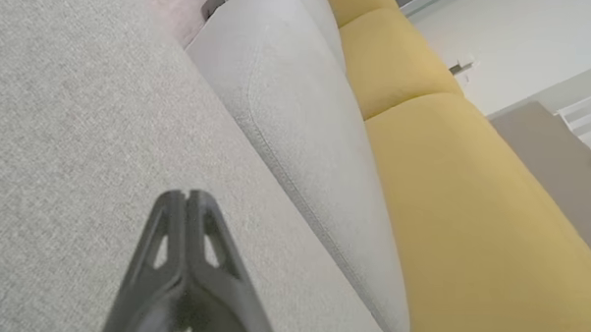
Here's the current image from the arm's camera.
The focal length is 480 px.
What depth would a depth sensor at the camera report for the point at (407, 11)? approx. 3472 mm
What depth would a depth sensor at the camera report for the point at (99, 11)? approx. 283 mm
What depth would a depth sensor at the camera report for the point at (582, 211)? approx. 1453 mm
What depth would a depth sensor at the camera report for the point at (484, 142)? approx. 1392 mm
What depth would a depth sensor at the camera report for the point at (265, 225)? approx. 360 mm
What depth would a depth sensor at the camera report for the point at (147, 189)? approx. 239 mm
